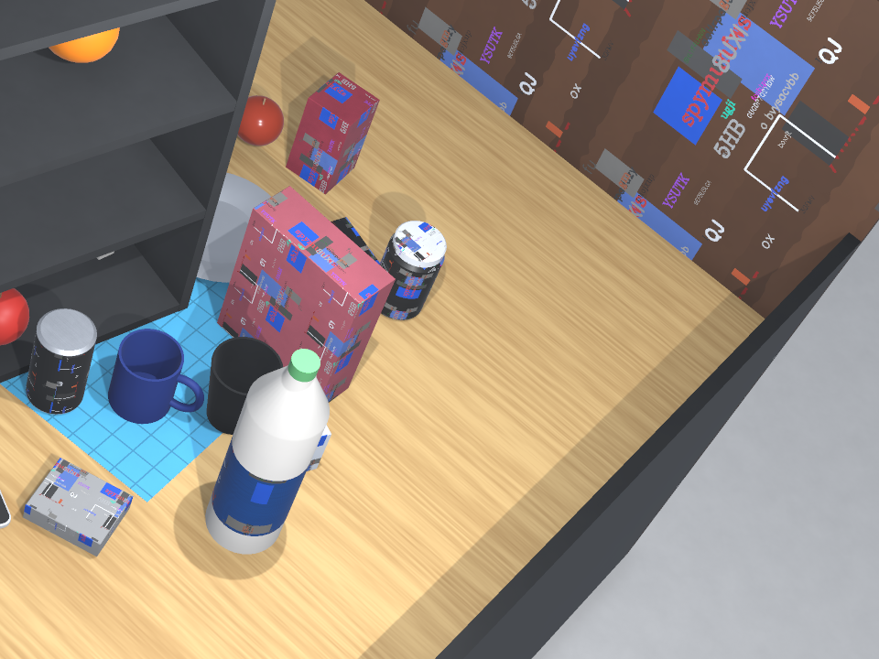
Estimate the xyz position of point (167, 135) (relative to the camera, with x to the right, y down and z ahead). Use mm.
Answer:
(-315, -225, 1886)

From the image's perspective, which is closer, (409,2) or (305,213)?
(305,213)

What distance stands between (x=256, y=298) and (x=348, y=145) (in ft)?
1.046

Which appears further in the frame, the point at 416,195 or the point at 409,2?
the point at 409,2

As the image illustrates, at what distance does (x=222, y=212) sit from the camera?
2.137 meters

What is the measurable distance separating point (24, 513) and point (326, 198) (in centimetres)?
65.2

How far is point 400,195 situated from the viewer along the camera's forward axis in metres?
2.260

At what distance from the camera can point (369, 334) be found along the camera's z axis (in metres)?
1.936

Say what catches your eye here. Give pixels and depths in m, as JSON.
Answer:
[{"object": "can", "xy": [60, 361], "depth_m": 1.794}, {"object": "box", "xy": [78, 506], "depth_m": 1.781}]

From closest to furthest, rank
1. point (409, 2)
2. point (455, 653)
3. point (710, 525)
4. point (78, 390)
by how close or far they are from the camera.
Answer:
point (455, 653) < point (78, 390) < point (409, 2) < point (710, 525)

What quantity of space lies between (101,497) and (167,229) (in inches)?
12.27

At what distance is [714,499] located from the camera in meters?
2.932

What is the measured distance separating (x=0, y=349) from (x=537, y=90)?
890 millimetres

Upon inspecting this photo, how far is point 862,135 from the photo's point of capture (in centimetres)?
207.5

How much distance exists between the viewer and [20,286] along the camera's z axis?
1.955m

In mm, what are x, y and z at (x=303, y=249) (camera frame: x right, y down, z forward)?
(-154, -91, 1849)

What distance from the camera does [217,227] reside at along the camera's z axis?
6.952 feet

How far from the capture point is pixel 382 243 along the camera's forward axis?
2.194 metres
